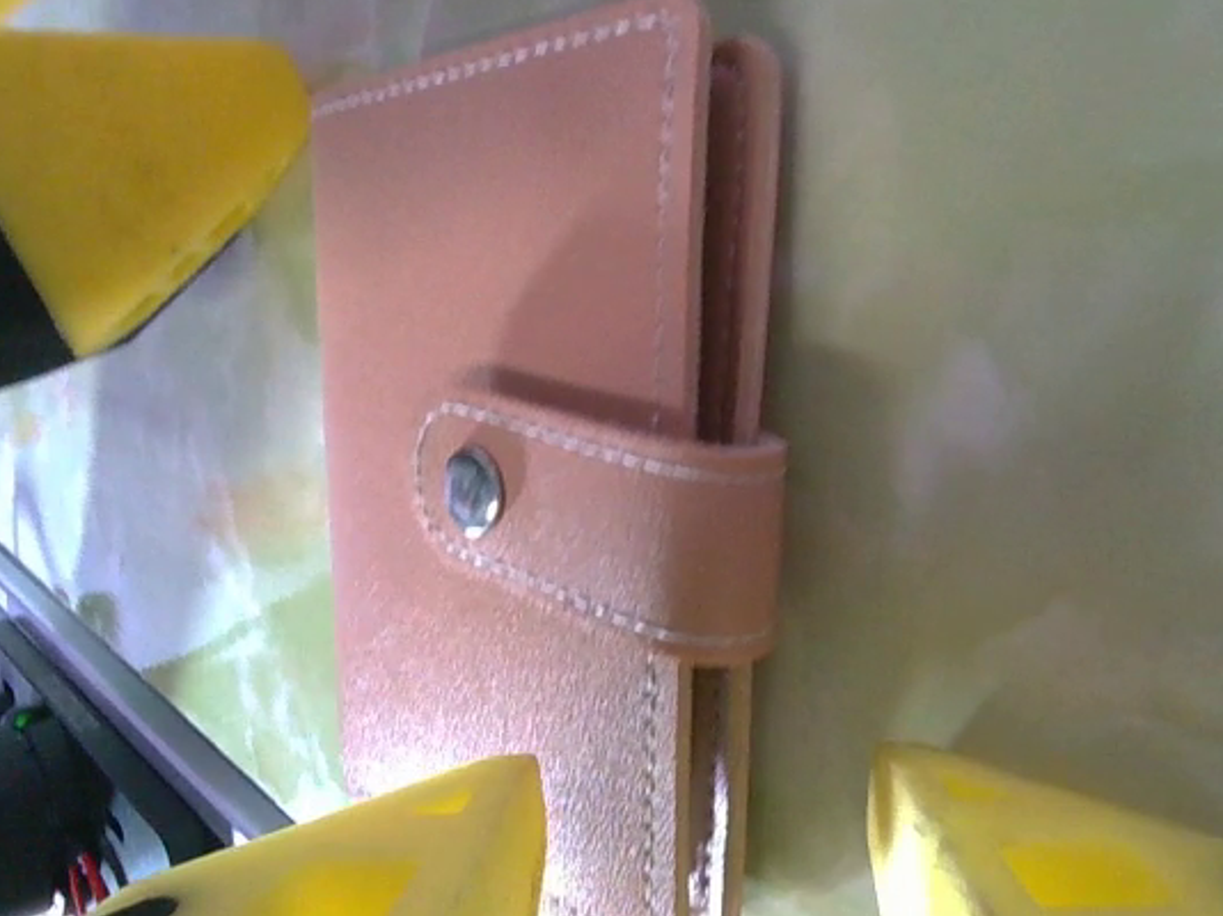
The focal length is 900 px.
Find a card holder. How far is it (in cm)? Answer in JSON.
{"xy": [548, 198], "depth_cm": 9.8}
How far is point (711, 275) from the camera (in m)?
0.09
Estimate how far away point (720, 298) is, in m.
0.09
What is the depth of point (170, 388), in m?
0.22
